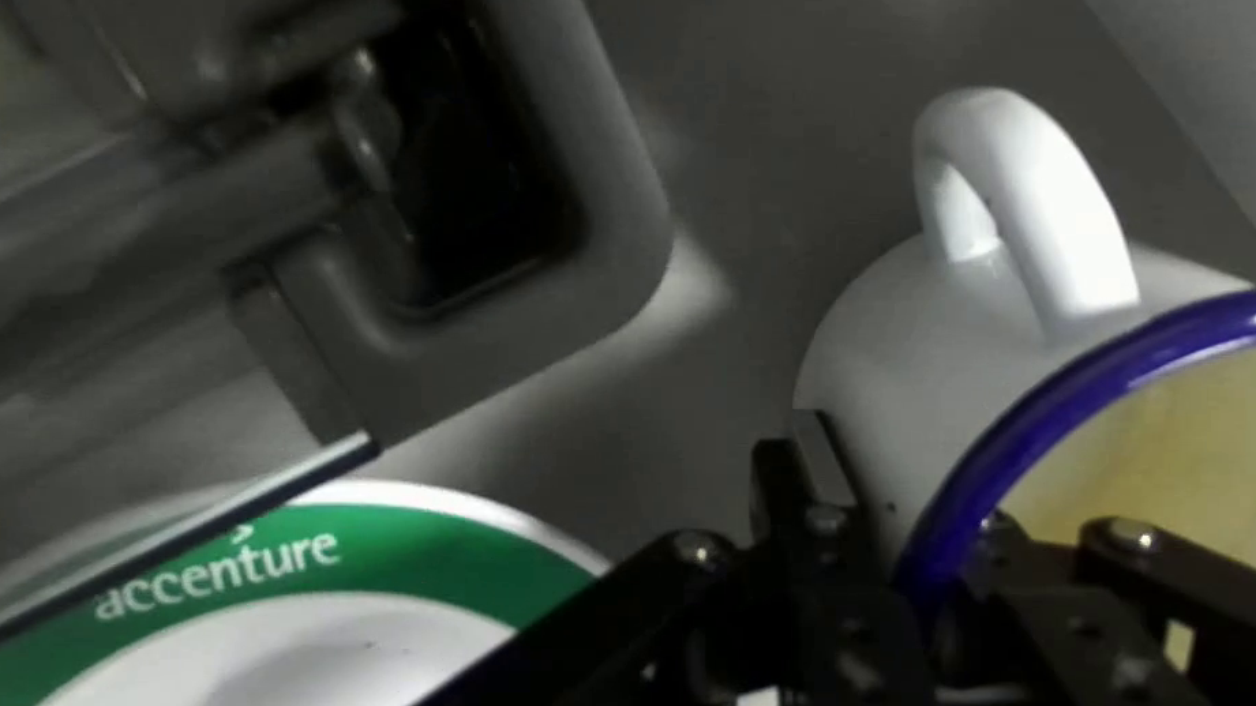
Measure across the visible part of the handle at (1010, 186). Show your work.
Real size ≈ 3.5 cm
Opposite edges: (982, 88), (1051, 329)
Size in pixels = √((1051 − 982)² + (329 − 88)²) = 251 px
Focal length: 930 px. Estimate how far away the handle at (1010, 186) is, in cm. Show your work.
Distance = focal length × real size / size in pixels = 930 × 3.5 / 251 = 13.0 cm
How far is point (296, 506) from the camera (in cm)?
15.5
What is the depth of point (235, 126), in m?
0.106
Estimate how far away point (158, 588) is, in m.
0.152
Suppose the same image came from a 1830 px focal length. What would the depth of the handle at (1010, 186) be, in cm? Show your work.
Distance = focal length × real size / size in pixels = 1830 × 3.5 / 251 = 25.5 cm
